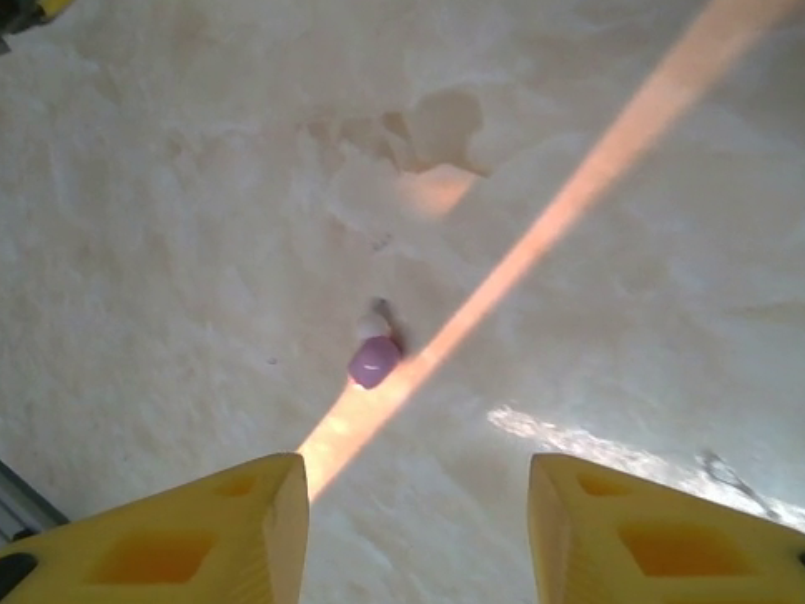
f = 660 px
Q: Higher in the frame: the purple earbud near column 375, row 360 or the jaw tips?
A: the purple earbud near column 375, row 360
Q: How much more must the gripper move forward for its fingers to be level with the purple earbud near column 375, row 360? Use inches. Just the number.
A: 4.7
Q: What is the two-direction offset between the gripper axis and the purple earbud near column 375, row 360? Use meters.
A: left by 0.014, down by 0.065
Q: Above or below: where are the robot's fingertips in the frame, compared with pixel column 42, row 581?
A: above
